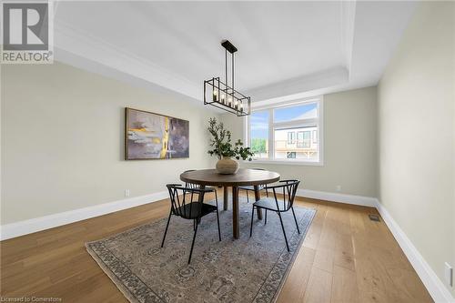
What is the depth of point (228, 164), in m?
2.293
